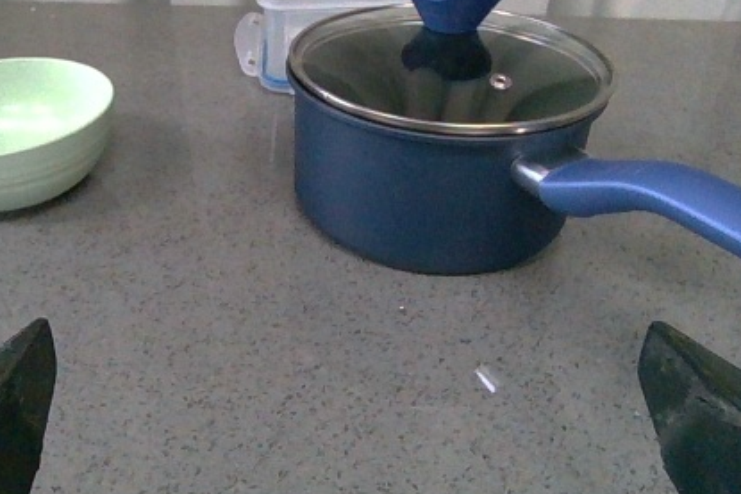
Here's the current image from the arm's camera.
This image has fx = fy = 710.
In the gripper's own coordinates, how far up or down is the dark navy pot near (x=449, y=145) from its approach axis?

7.8cm down

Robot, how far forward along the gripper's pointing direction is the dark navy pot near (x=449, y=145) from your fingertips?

21.1cm

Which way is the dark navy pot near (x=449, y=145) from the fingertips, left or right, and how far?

7.0cm right

